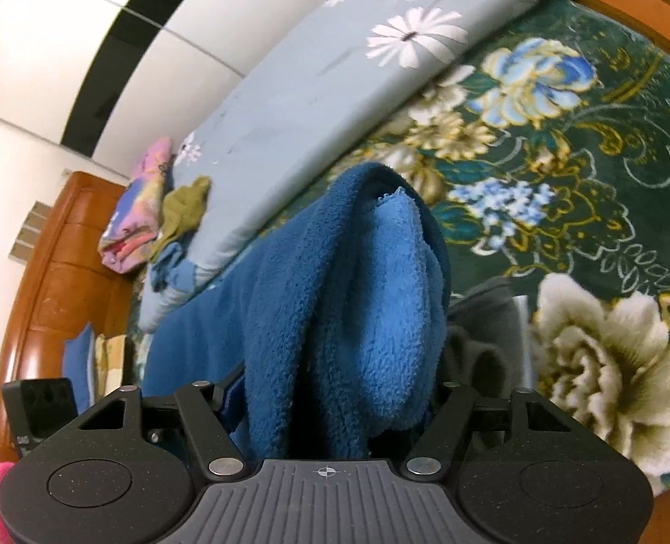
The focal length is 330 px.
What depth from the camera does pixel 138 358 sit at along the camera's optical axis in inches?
44.41

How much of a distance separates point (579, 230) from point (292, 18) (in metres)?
1.76

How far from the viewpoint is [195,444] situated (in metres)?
0.06

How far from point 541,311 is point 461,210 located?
6.14 inches

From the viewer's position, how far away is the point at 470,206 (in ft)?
1.19

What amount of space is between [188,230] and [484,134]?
0.82 meters

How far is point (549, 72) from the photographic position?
1.048 ft

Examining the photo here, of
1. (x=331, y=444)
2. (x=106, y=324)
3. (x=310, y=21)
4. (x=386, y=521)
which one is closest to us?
(x=386, y=521)

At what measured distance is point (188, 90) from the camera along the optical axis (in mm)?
1603

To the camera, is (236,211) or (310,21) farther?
(310,21)

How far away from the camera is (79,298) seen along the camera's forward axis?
1.26 m

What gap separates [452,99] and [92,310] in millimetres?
1649

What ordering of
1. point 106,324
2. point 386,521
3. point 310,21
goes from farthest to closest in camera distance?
point 106,324
point 310,21
point 386,521

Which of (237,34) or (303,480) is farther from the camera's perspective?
(237,34)

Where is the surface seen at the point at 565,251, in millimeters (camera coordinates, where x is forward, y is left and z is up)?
(264, -221, 23)

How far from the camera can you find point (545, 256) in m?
0.28

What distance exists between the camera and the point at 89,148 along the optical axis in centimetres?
172.3

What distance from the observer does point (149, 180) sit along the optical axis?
143.5cm

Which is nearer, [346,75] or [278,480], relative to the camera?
[278,480]

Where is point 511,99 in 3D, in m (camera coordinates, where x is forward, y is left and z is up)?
(0.359, -0.236, 0.235)

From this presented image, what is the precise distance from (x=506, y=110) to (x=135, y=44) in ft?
6.32

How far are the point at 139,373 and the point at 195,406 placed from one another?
1.28m

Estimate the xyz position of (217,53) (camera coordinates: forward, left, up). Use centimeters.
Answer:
(146.1, 63.0, 121.7)
